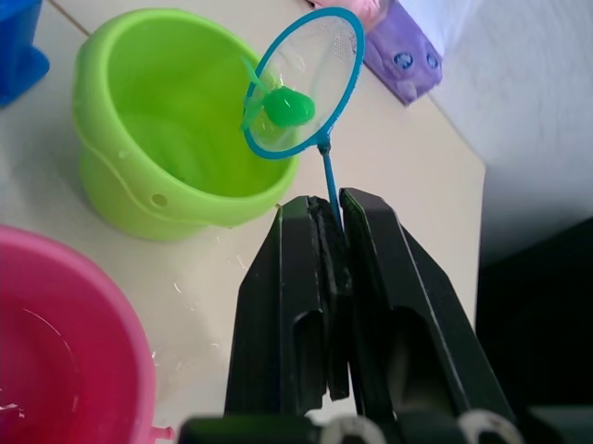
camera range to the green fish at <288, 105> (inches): 7
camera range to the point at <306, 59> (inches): 7
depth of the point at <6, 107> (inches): 7
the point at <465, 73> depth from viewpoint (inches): 21
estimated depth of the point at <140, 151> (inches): 6
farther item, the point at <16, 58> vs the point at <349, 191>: point at <16, 58>
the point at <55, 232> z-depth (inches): 7
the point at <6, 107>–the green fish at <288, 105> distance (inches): 6
